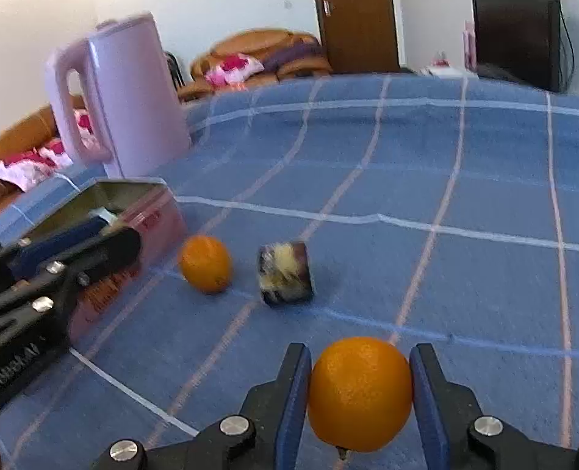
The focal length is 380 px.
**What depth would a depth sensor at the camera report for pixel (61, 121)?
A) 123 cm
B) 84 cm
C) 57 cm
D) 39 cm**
D

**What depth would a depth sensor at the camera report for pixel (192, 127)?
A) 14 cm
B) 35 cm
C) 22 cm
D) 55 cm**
D

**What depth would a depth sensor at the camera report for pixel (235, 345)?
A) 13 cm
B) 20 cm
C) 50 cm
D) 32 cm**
B

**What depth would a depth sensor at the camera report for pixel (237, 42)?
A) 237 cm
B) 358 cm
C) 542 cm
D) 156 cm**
B

